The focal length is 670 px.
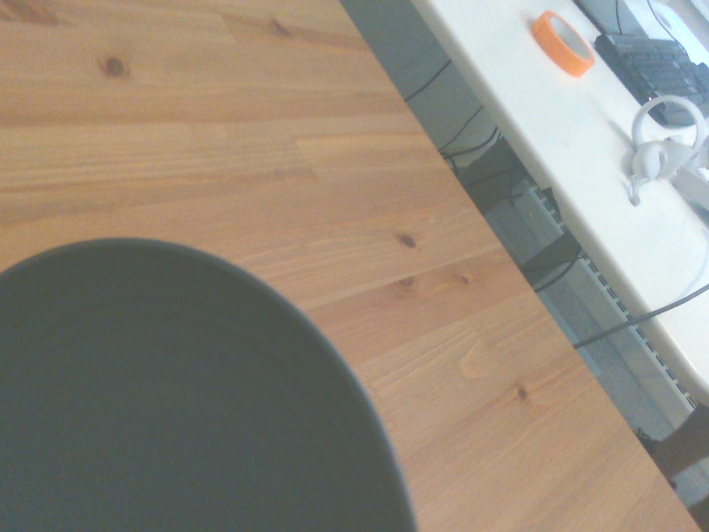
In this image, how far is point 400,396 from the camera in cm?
44.4

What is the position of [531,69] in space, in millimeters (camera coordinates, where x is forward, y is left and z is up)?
(934, -243, 270)

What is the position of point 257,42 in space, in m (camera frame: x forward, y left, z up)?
(0.581, 0.083, 0.191)

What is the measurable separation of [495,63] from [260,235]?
53.9 centimetres

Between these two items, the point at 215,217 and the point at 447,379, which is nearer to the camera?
the point at 215,217

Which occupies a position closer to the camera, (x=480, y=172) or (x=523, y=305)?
(x=523, y=305)

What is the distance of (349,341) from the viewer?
0.445 meters

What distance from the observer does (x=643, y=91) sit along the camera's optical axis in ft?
3.613

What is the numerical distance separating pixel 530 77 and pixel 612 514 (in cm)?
60.0

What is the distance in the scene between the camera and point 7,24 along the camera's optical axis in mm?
416

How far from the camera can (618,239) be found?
774 mm

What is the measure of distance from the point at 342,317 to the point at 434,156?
27.3 centimetres

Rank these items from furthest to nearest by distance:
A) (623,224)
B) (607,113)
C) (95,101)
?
(607,113) → (623,224) → (95,101)

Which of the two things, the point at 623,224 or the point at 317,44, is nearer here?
the point at 317,44

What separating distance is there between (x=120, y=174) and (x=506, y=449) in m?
0.316

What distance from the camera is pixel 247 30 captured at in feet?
1.908

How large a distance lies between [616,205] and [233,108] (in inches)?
20.59

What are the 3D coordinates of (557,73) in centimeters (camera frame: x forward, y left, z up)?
(98.6, -29.5, 27.8)

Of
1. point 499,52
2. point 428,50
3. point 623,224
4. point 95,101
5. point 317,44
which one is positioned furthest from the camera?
point 428,50

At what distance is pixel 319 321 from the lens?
1.441 feet

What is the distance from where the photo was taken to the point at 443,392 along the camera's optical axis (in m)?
0.471

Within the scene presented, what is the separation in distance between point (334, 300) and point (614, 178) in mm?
560

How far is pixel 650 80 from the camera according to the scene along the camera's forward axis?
1117mm
